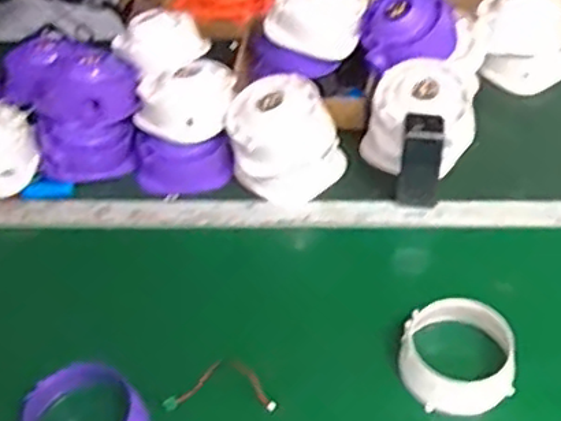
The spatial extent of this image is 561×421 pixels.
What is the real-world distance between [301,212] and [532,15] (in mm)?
471

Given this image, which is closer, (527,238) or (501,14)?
(527,238)

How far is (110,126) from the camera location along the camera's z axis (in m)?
1.035

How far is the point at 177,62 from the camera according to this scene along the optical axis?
1.112m

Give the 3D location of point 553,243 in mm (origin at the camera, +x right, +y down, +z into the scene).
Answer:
(344, 42, 947)

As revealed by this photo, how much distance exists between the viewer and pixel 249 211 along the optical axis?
101.2cm

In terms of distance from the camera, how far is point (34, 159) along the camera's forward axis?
102.4 cm

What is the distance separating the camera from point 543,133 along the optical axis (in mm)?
1151

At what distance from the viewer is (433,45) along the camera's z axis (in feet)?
3.346

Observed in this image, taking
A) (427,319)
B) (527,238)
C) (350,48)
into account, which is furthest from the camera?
(350,48)

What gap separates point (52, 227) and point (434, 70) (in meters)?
0.546

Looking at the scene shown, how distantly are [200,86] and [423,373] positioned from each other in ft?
1.563

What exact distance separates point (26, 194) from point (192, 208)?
0.222 m

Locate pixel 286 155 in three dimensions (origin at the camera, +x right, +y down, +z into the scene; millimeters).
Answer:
(8, -71, 981)

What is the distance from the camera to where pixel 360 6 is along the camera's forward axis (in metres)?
1.064

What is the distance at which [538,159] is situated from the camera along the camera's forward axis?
114.8 centimetres

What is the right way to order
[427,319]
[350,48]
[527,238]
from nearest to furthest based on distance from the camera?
1. [427,319]
2. [527,238]
3. [350,48]

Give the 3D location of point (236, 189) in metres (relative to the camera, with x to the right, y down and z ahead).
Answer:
(-0.061, -0.029, 1.062)

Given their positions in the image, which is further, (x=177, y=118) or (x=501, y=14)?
(x=501, y=14)

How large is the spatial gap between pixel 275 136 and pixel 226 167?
9.8cm

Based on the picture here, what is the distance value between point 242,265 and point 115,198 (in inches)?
8.10

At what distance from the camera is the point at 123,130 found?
1.042m

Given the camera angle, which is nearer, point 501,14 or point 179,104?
point 179,104
